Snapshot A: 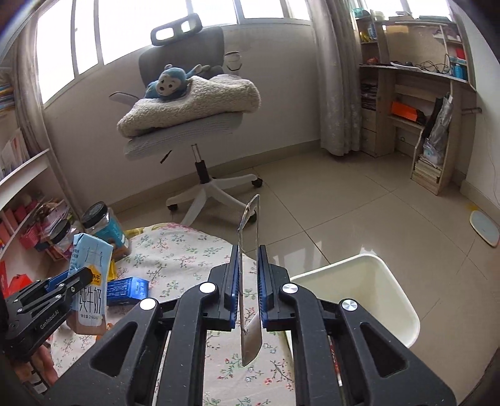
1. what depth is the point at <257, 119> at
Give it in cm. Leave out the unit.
125.4
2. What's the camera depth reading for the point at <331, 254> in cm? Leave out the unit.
66.7
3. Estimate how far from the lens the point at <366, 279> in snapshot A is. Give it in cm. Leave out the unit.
34.1
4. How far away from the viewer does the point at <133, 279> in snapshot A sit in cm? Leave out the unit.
34.7
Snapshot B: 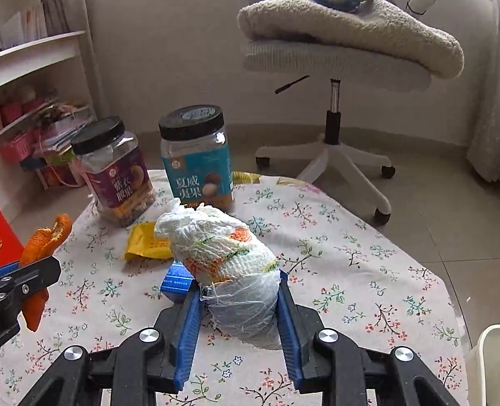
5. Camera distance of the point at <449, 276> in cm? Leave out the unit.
56.0
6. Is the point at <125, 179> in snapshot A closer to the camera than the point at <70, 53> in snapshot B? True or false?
false
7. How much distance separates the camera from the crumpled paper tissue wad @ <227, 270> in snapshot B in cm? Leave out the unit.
10.2
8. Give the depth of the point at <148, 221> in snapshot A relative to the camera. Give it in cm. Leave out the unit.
107.7
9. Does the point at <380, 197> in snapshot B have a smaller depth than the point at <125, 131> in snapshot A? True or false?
false
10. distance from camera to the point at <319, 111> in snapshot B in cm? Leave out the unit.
116.3
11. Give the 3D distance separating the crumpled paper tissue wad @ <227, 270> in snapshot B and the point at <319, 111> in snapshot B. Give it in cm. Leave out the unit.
121.4
